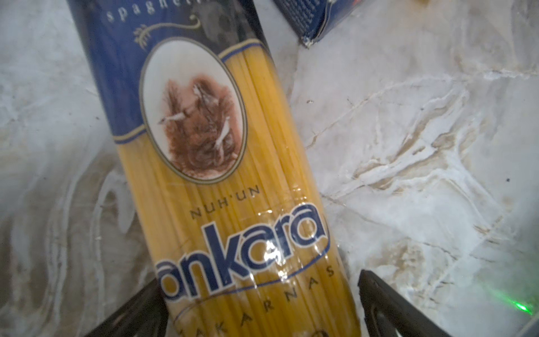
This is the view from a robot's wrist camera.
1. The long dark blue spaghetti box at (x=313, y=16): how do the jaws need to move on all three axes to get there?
2.4 centimetres to the right, 11.1 centimetres up, 5.3 centimetres forward
